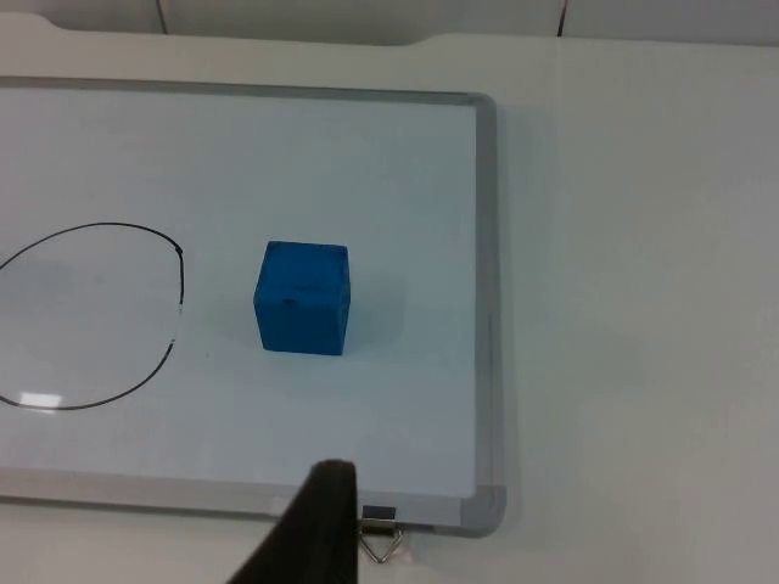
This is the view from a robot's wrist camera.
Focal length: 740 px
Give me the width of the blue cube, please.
5.8 cm.
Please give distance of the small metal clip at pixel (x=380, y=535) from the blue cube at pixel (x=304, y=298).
13.7 cm.
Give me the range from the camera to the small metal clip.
39.2 cm.
